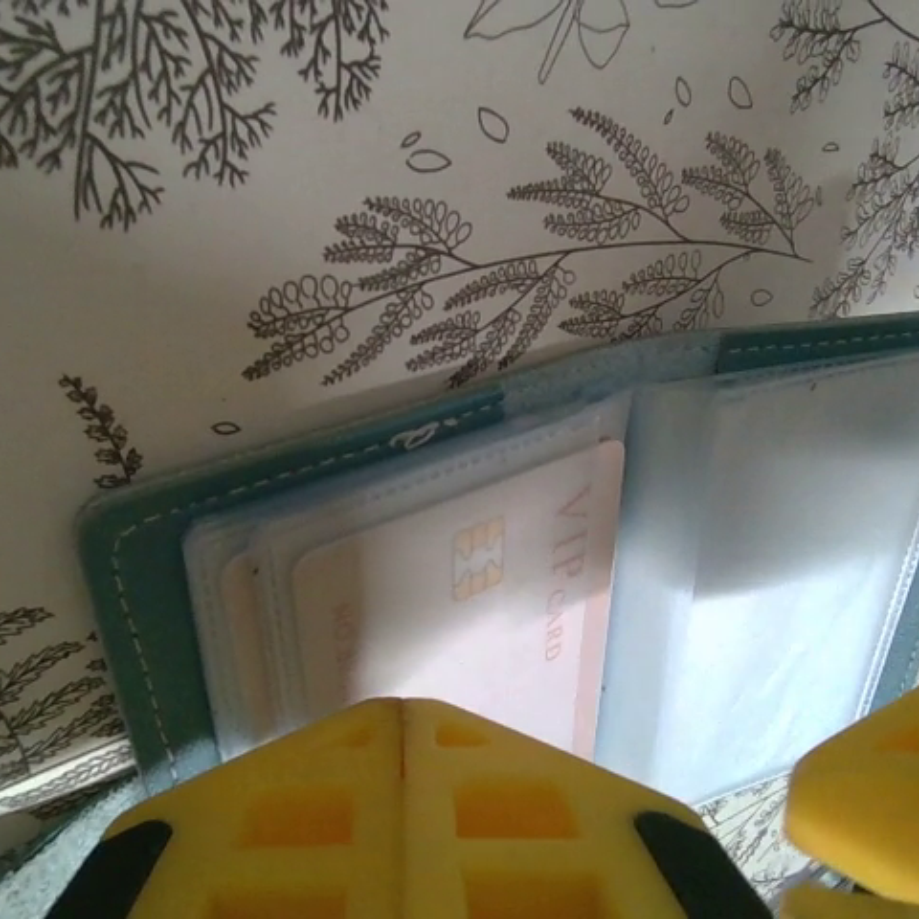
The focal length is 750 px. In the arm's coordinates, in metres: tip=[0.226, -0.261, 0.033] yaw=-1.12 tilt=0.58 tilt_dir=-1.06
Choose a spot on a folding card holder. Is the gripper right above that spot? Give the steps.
Folding card holder: at (133, 535)
Where the gripper would land: (365, 694)
Gap right in the picture: about -0.025 m
Gap up in the picture: about 0.030 m
Picture right, in the arm's axes = (cos(yaw), sin(yaw)) = (cos(-1.12), sin(-1.12)) = (0.436, -0.900)
Picture up, in the arm's axes = (-sin(yaw), cos(yaw)) = (0.900, 0.436)
Move = gap right * picture right + gap up * picture up = -0.025 * (0.436, -0.900) + 0.030 * (0.900, 0.436) = (0.016, 0.036) m
Target = tip + move = (0.226, -0.261) + (0.016, 0.036) = (0.242, -0.225) m
Length of the move = sqrt(0.016^2 + 0.036^2) = 0.039 m
Lined up (within 0.02 m)? 0.039 >= 0.02, so no
